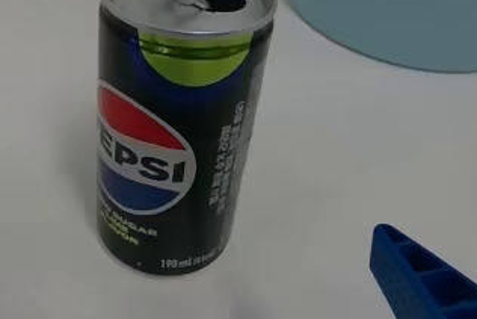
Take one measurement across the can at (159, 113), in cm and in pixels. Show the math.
Actual size ≈ 4.9 cm
Edges: (99, 112), (254, 116)
Apparent size = √((254 - 99)² + (116 - 112)²) = 155 px
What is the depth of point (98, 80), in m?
0.19
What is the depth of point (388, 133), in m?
0.29
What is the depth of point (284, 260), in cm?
22.1
